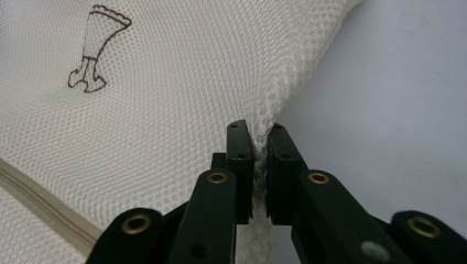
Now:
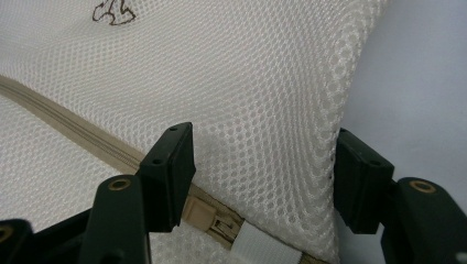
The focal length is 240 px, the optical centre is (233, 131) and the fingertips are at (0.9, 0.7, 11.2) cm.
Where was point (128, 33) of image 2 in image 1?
[99, 100]
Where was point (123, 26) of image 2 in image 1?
[96, 94]
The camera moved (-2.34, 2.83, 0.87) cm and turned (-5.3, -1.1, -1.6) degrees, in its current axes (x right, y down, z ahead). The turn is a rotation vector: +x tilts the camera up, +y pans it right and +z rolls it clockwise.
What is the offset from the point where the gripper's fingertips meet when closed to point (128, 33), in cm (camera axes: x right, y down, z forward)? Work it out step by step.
Same point in image 1: (99, 100)
Lens distortion: small
Corrected for the turn = (99, 100) rotated by (5.3, 1.1, 1.6) degrees = (104, 74)
Parallax in y = 74 - 33 = 41 px
Pixels from centre = 74 - 131 = -57 px
Depth = (focal length · move down - pixels from centre · move ahead) / parallax = (240 · 2.83 - (-57) · 0.87) / 41 = (679.2 - (-49.59)) / 41 = 728.79 / 41 = 17.8 cm
Right of the camera = (x - centre x) · depth / focal length = (128 - 233) · 17.8 / 240 = -7.8 cm
Down from the camera = (y - centre y) · depth / focal length = (33 - 131) · 17.8 / 240 = -7.3 cm
Offset = (right, down, depth) - fingertips = (-7.8, -7.3, 17.8) - (0.9, 0.7, 11.2) = (-8.7, -8.0, 6.6) cm
Between the fingers? no
